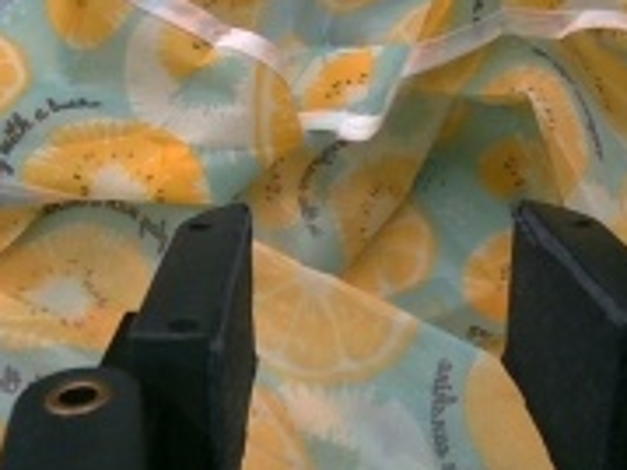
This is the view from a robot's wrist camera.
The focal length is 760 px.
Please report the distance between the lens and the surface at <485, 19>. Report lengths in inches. about 7.3 in
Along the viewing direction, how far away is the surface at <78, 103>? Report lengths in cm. about 19.5 cm
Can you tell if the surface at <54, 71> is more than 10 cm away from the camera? yes
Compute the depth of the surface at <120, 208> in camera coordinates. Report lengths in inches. about 7.7 in
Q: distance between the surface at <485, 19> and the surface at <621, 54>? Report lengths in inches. about 1.6 in
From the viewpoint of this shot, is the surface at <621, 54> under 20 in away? yes
